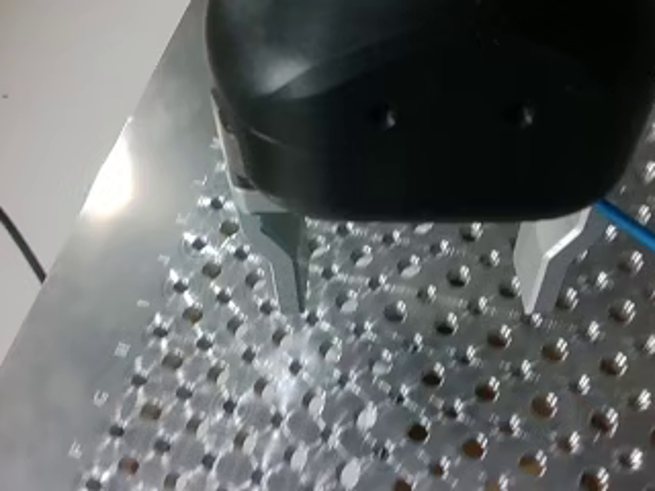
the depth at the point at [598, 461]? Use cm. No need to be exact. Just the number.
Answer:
20
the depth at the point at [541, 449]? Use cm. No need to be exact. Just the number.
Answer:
21
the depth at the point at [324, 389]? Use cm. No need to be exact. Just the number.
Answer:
23
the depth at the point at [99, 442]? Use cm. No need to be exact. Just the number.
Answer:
24
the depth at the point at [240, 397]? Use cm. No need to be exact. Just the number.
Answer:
24
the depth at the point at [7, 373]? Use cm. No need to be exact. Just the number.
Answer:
26
